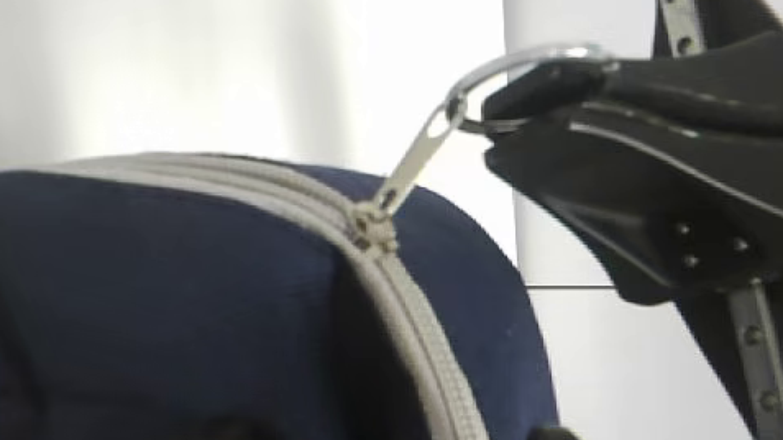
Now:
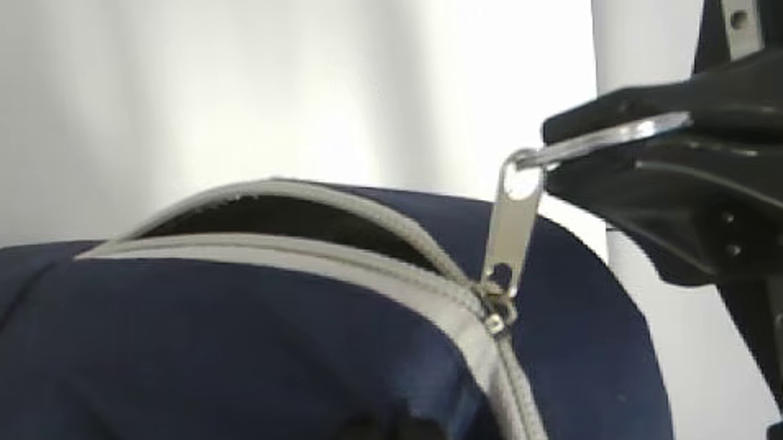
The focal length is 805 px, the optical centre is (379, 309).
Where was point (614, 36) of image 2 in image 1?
hidden
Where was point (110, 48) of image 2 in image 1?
[12, 35]
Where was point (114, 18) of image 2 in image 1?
[19, 5]
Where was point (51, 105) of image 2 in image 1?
out of view
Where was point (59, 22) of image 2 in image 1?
out of view
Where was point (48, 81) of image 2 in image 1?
out of view
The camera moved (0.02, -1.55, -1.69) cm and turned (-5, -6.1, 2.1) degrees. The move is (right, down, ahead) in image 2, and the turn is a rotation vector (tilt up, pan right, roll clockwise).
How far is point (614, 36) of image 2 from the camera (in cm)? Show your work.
Same point in image 1: hidden, so can't triangulate
Depth by eye ≈ 65.8 cm
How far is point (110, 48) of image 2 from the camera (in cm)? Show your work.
Same point in image 1: (12, 35)
Lens distortion: small
With the camera's turn undone = (12, 35) rotated by (5, 6.1, -2.1) degrees = (90, -20)
Shift in y = -20 − 48 = -68 px
Pixels from centre = -20 − 309 = -329 px
Depth = (focal length × move down − pixels from centre × move ahead) ÷ shift = (805 × (-1.55) − (-329) × (-1.69)) ÷ (-68) = (-1247.75 − 556.01) ÷ (-68) = -1803.76 ÷ (-68) = 26.5 cm
